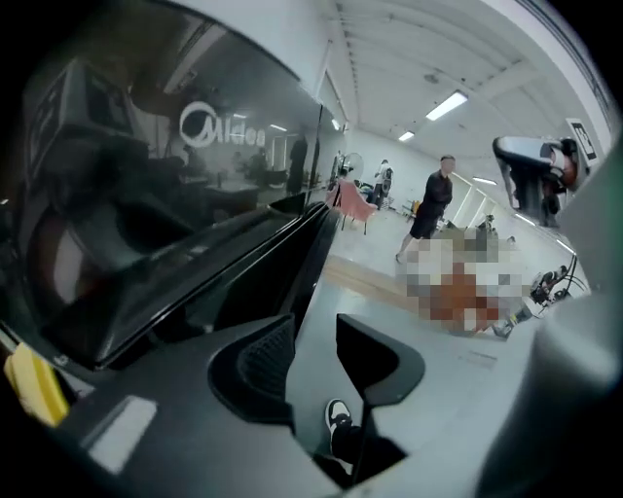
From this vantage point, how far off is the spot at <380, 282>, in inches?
About 55.0 inches.
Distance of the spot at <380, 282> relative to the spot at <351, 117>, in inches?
About 197.2 inches.
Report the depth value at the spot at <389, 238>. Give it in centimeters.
About 289.6 centimeters.
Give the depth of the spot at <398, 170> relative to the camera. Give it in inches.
About 188.2 inches.
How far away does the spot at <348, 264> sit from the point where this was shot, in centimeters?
About 157.8 centimeters.
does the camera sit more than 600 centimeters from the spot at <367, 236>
Nope.
